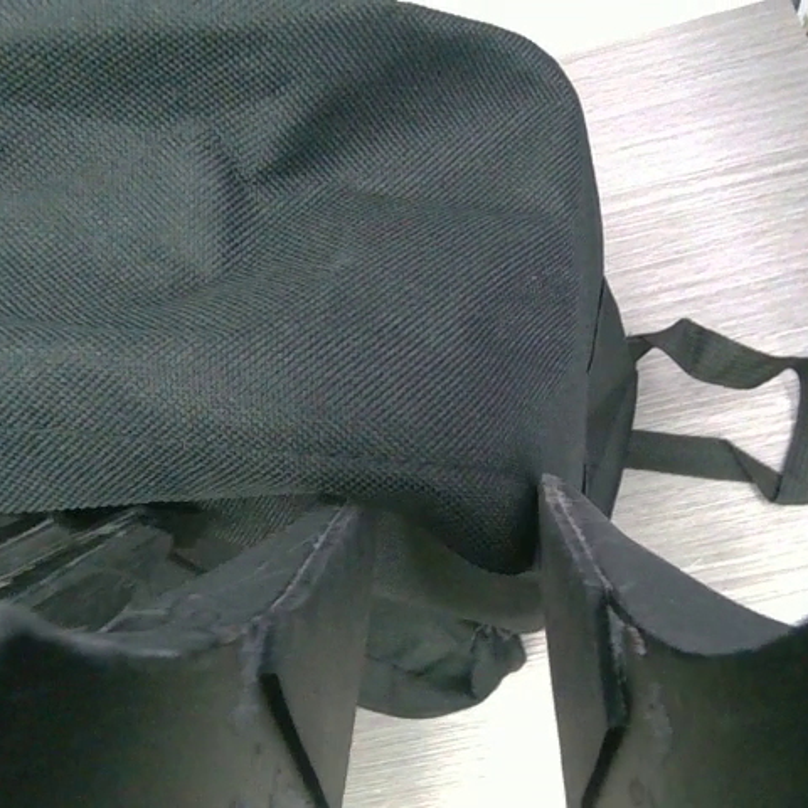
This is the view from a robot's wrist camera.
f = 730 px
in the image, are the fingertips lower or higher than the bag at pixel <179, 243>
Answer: Lower.
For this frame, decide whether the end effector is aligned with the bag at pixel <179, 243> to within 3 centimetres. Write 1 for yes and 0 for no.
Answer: 0
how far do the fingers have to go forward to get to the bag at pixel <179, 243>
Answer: Approximately 0.7 inches.
